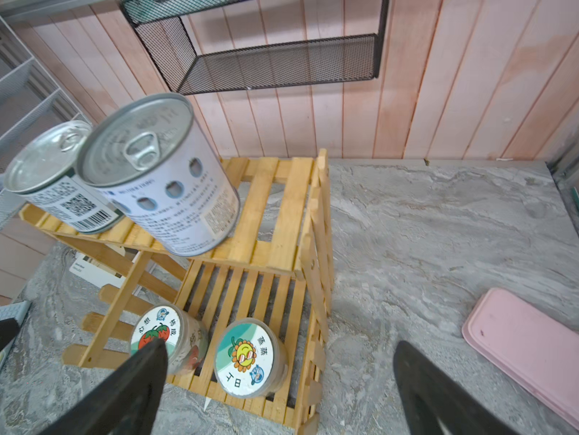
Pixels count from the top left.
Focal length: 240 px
Point (174, 197) is how far from the camera? Measure in cm. about 14.4 centimetres
Looking at this photo, would you say point (203, 172) is nearer to the camera than point (244, 354)? Yes or no? yes
Which of these is closer to the viewer: point (189, 231) or point (421, 415)? point (421, 415)
